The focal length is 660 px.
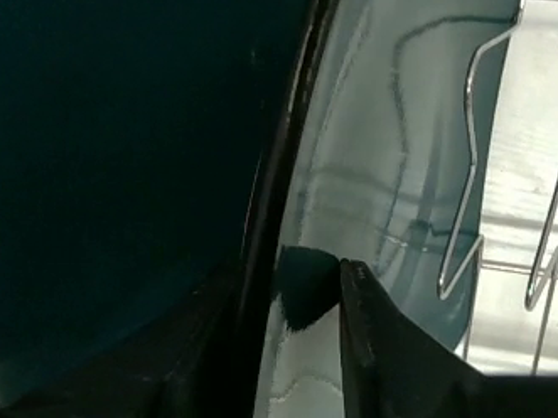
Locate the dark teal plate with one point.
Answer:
(85, 110)

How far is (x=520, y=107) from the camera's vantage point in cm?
26.0

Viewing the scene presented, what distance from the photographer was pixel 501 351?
303 millimetres

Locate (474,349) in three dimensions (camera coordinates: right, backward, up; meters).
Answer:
(0.092, -0.306, -0.066)

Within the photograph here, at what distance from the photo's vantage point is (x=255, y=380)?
0.10m

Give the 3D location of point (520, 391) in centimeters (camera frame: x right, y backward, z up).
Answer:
(1.3, -3.4, -0.9)

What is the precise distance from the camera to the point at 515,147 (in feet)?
0.87

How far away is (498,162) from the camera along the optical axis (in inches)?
10.65

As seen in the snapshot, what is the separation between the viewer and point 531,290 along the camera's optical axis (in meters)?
0.29

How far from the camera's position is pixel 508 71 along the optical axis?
0.840ft

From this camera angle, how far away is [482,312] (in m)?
0.30
